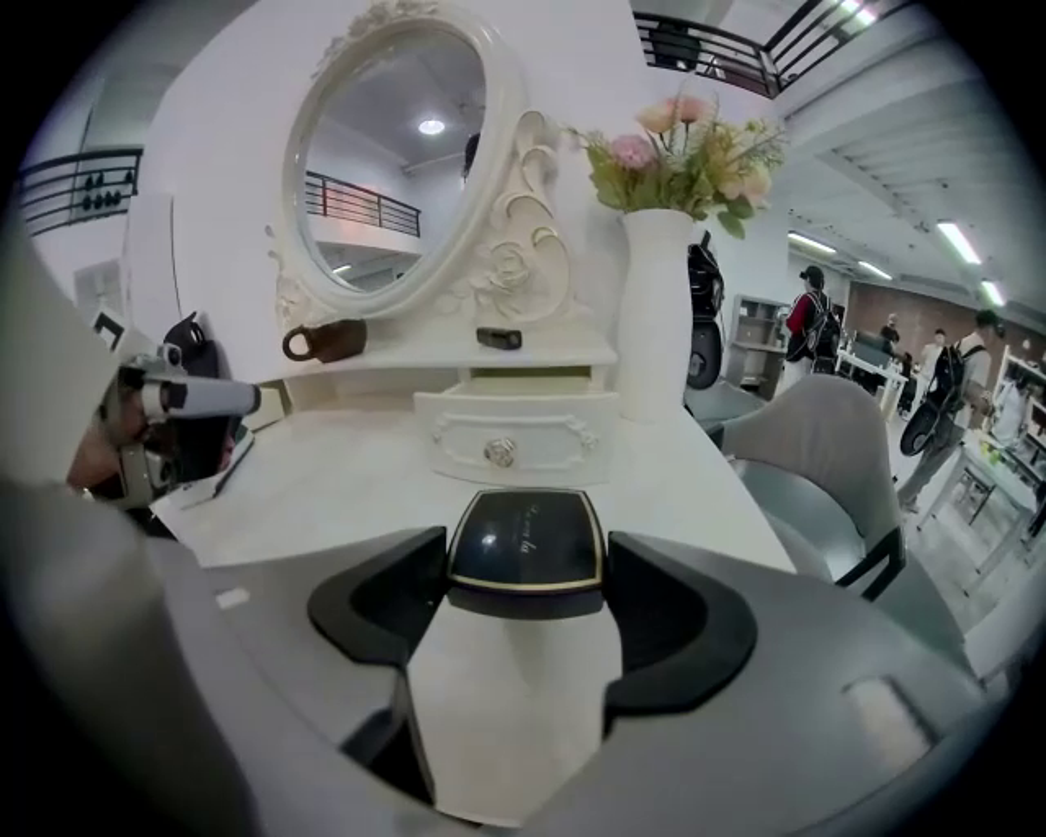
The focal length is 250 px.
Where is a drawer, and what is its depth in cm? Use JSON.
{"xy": [499, 432], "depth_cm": 18.4}
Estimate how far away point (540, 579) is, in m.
0.09
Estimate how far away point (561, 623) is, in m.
0.11
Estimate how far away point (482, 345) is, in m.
0.30
